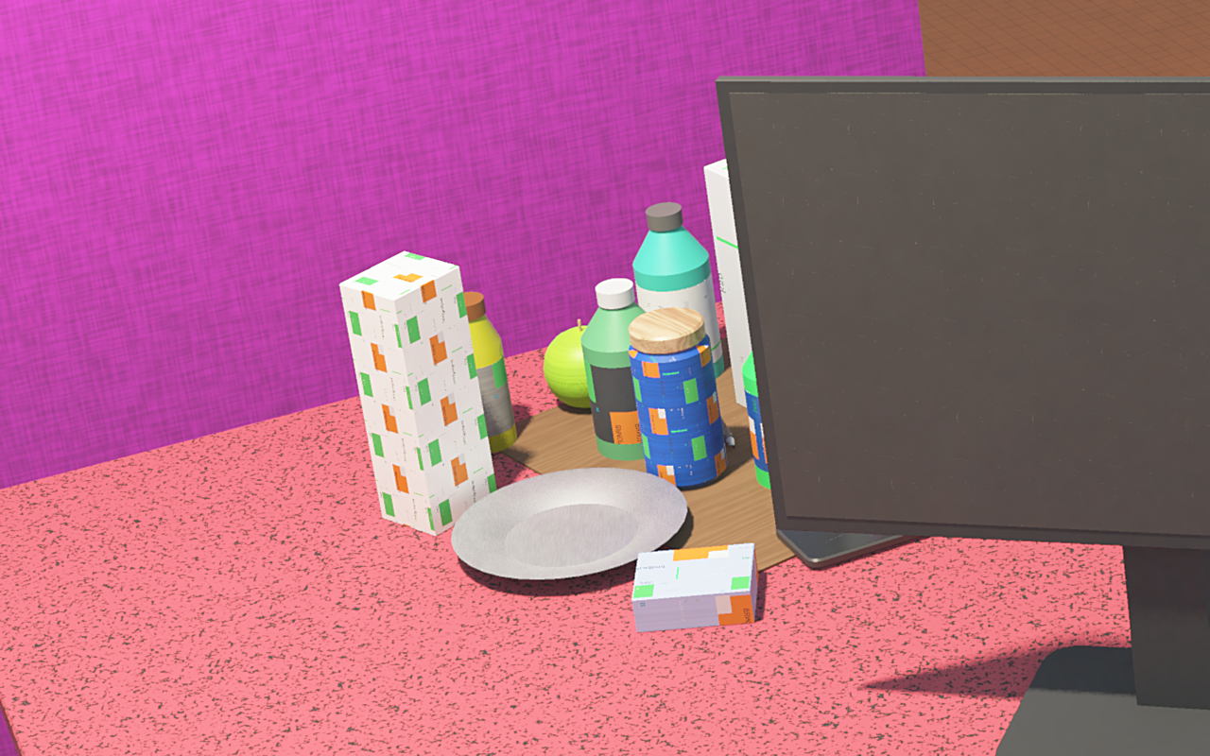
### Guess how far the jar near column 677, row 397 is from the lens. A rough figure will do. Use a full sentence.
Relative to the camera, the jar near column 677, row 397 sits at a depth of 10 feet.

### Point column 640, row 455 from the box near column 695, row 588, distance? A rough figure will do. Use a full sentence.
The distance from point column 640, row 455 to the box near column 695, row 588 is 1 foot.

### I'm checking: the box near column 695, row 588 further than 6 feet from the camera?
yes

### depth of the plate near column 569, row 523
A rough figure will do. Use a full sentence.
Relative to the camera, the plate near column 569, row 523 sits at a depth of 10 feet.

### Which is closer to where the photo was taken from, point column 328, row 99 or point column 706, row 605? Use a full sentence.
Between point column 328, row 99 and point column 706, row 605, the one that comes first in depth is point column 706, row 605.

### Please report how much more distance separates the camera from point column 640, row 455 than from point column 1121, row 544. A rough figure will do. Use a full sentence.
The extra depth of point column 640, row 455 over point column 1121, row 544 is 2 feet.

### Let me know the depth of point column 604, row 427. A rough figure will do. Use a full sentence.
Seen from the camera, point column 604, row 427 lies at a depth of 10 feet.

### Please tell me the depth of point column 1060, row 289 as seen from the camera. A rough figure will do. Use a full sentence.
The range from the camera to point column 1060, row 289 is 8 feet.

